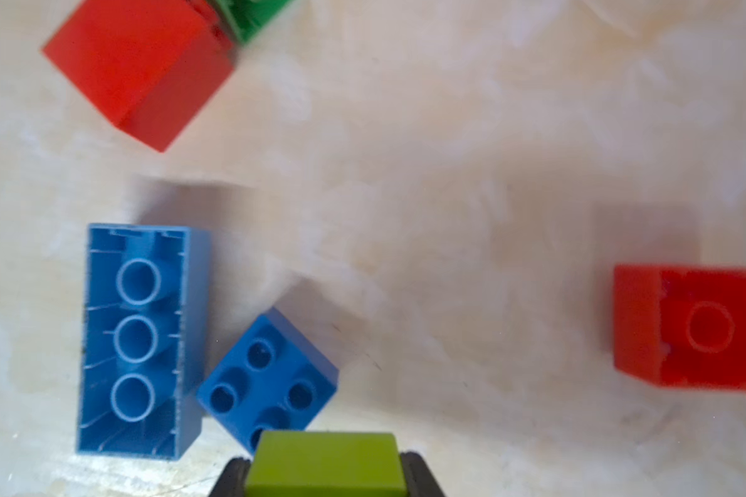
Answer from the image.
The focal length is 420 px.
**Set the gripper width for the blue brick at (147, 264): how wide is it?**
roughly 3.5 cm

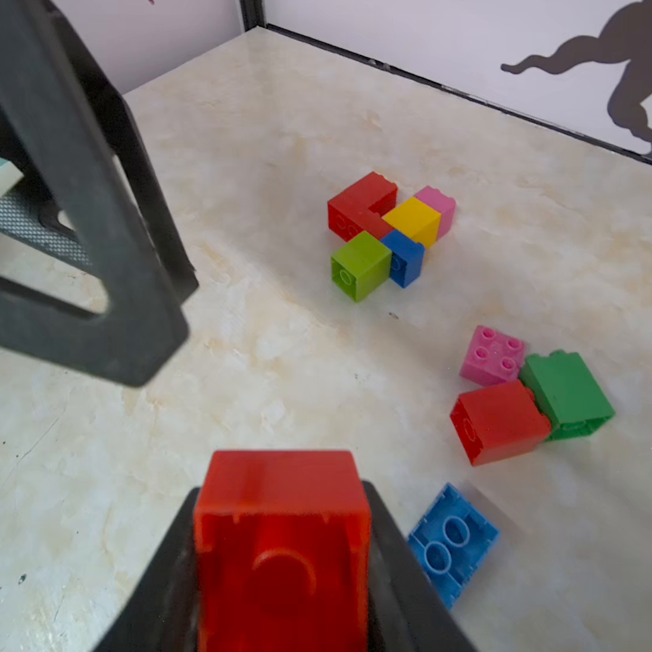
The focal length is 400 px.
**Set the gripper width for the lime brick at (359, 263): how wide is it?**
roughly 4.9 cm

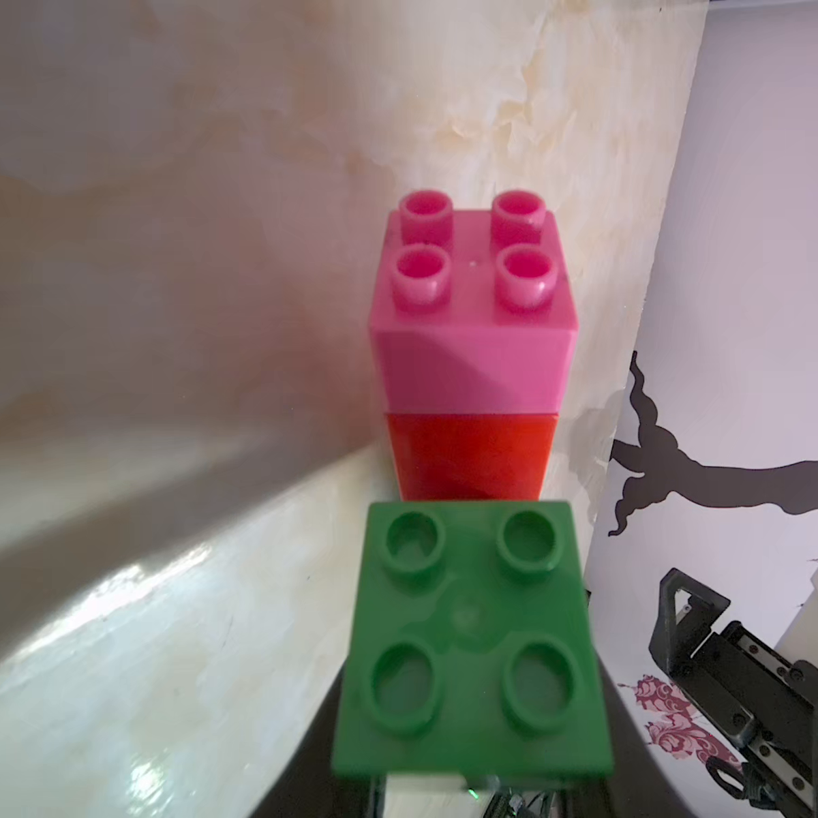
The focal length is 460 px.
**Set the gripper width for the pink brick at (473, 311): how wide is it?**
roughly 3.1 cm

